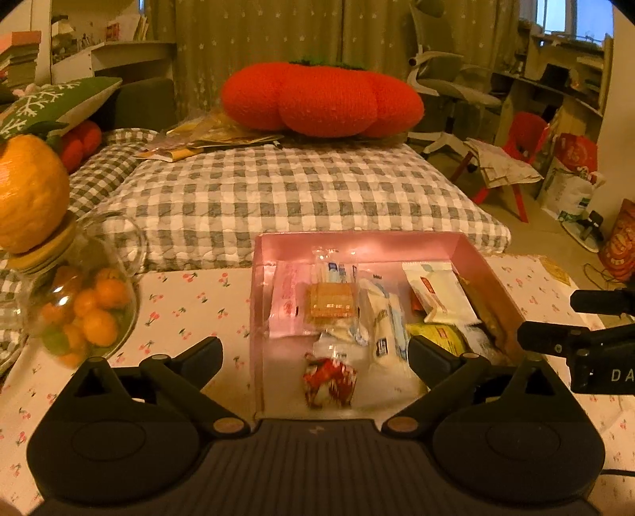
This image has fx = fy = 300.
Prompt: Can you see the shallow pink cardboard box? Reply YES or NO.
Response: YES

